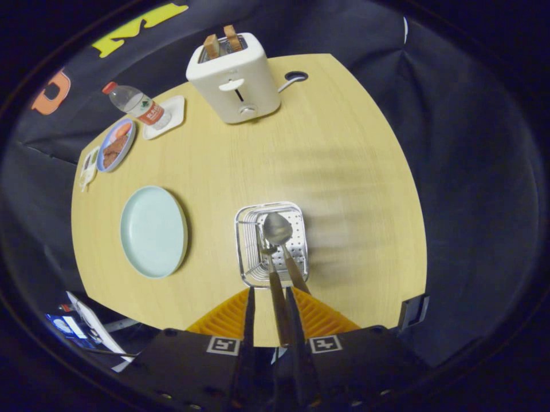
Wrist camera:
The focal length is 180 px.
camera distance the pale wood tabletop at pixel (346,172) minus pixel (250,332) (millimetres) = 218
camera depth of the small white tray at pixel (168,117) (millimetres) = 362
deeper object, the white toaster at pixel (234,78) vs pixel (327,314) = white toaster at pixel (234,78)
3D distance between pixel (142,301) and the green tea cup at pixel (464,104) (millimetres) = not in view
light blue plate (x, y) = (153,231)
